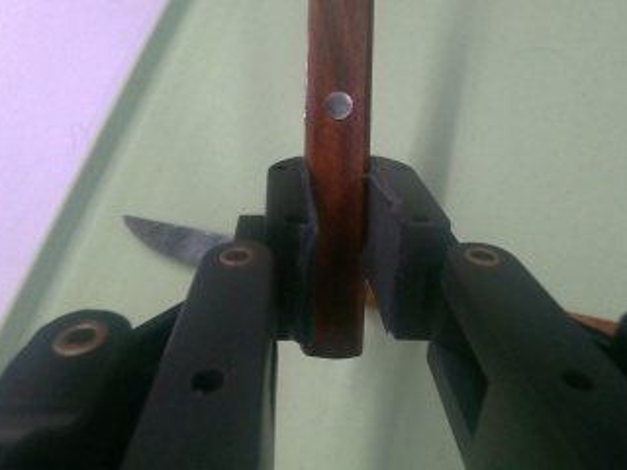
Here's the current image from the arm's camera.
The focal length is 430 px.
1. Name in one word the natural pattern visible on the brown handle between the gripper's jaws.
Woodgrain
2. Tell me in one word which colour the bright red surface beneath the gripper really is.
Green
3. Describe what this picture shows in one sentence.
A black two-jawed gripper holds a brown wooden handle with a metal rivet above a pale green surface, where a knife blade can be seen lying behind the gripper.
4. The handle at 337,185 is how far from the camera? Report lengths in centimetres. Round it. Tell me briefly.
Around 9 centimeters.
